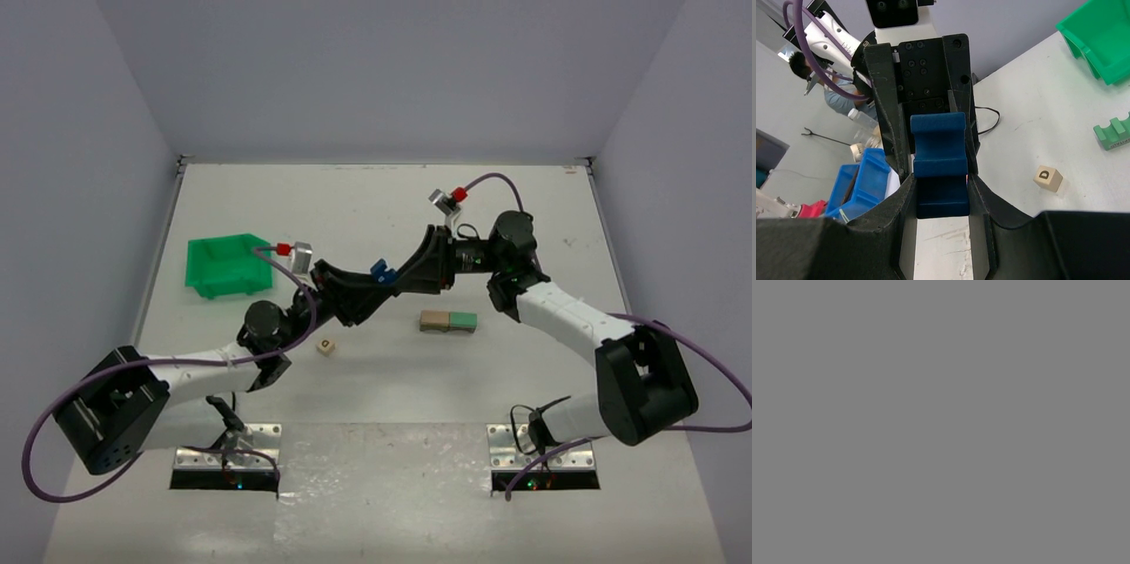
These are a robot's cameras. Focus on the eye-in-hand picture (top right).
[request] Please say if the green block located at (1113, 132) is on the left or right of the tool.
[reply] Right.
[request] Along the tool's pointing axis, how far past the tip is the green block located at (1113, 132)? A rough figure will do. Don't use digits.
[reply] One hundred forty-four millimetres.
